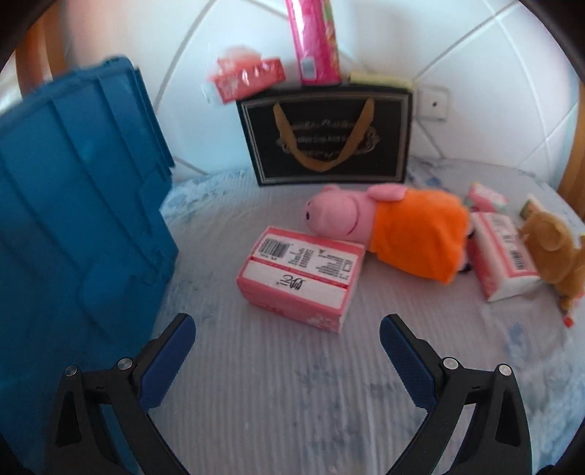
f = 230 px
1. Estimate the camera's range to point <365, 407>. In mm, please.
about 166 mm
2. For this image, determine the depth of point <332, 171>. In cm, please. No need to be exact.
about 37 cm
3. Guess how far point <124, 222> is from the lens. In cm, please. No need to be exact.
about 16 cm
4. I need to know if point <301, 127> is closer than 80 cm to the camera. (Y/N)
Y
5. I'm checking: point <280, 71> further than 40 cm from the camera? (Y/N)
N
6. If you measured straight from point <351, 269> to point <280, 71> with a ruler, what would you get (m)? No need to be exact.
about 0.32 m
